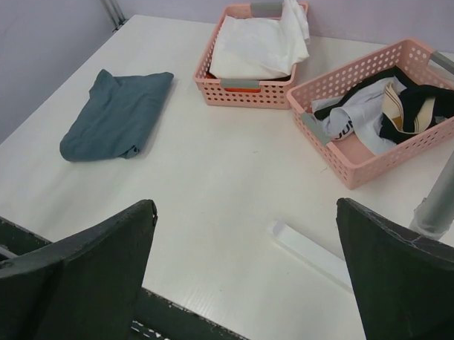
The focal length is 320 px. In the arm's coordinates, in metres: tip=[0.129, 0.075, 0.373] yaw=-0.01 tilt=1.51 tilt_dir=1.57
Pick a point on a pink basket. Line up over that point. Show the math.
Pink basket: pixel (357, 166)
Spot straight below the gripper: (286, 331)
Gap right in the picture ~ 0.124 m
Gap up in the picture ~ 0.207 m
Picture right, in the arm's axes = (cos(yaw), sin(yaw)) = (cos(-0.01), sin(-0.01)) = (1.000, -0.010)
Picture up, in the arm's axes = (-sin(yaw), cos(yaw)) = (0.010, 1.000)
Move = gap right * picture right + gap up * picture up = 0.124 * (1.000, -0.010) + 0.207 * (0.010, 1.000) = (0.126, 0.206) m
Goal = tip + move = (0.129, 0.075) + (0.126, 0.206) = (0.255, 0.281) m
Distance to move = sqrt(0.126**2 + 0.206**2) = 0.241 m
Lined up before moving (within 0.02 m)? 0.241 >= 0.02, so no
